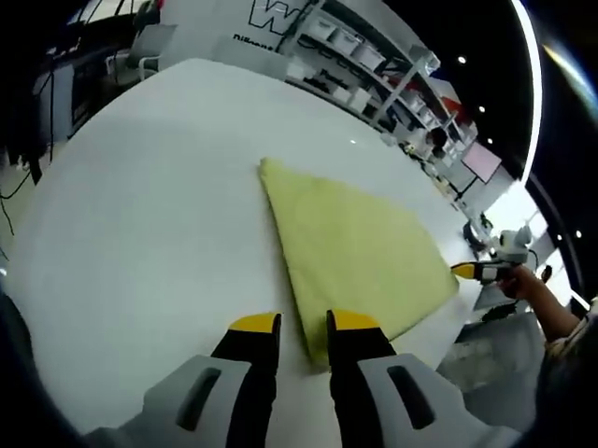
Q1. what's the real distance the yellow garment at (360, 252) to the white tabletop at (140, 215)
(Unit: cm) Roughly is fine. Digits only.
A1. 22

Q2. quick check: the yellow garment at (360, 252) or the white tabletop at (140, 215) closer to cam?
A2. white tabletop

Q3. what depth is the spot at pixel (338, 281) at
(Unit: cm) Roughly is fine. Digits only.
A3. 17

